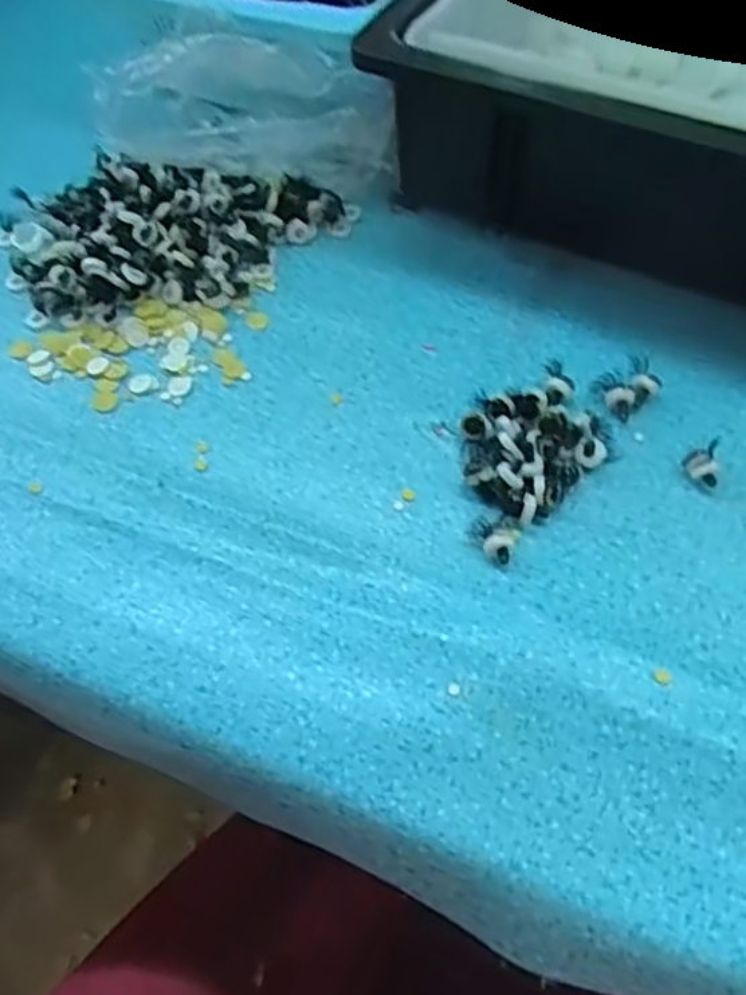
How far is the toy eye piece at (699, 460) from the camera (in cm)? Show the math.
Endpoints: (712, 439), (712, 491)
Real span ≈ 2.2 cm
Span in the image = 491 − 439 = 52 px
Focal length ≈ 790 px
Distance = focal length × real span ÷ span in the image = 790 × 2.2 ÷ 52 = 33.4 cm
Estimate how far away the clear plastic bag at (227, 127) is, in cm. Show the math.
Endpoints: (97, 77), (395, 139)
Real span ≈ 16.1 cm
Span in the image = √((395 − 97)² + (139 − 77)²) = 304 px
Distance = focal length × real span ÷ span in the image = 790 × 16.1 ÷ 304 = 41.8 cm
